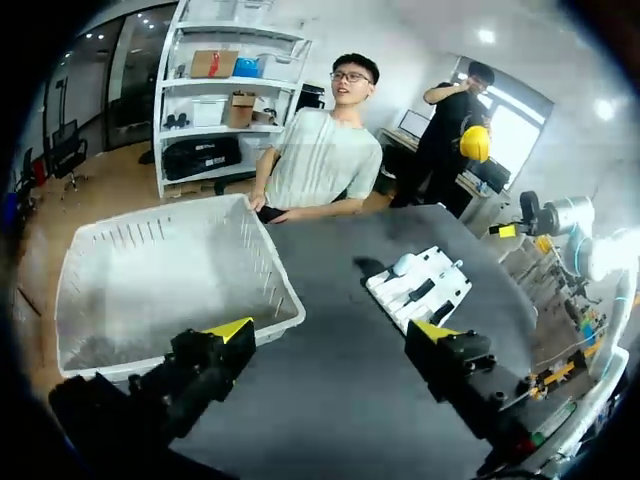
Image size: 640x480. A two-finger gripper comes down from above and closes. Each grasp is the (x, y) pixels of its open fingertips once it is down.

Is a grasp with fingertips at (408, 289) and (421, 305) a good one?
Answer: Yes

